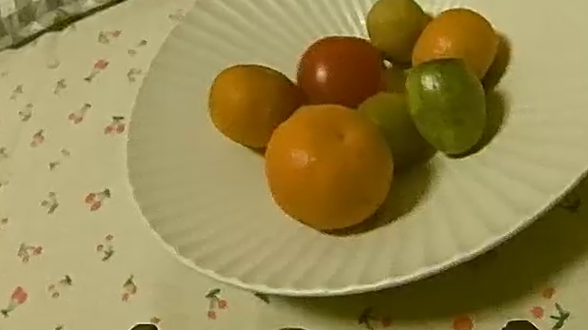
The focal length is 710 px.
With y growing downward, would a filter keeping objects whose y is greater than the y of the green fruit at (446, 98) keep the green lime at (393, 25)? no
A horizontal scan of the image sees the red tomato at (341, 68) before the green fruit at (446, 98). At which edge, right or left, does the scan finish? right
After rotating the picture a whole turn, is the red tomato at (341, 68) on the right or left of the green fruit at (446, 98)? left
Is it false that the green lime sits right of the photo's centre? no
